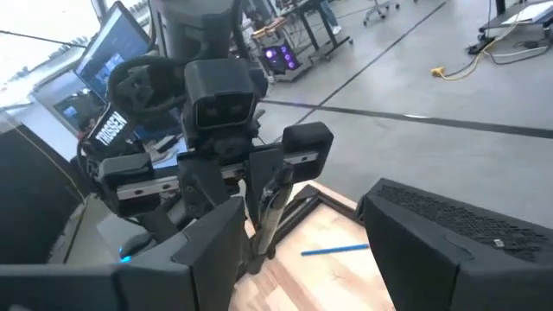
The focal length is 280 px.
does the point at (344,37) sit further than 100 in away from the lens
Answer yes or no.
yes

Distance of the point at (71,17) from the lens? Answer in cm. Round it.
425 cm

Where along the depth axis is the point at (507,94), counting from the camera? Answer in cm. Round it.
201 cm

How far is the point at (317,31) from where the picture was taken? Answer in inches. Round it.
199 in

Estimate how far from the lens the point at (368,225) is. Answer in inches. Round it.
4 in

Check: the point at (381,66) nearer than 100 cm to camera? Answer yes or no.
no

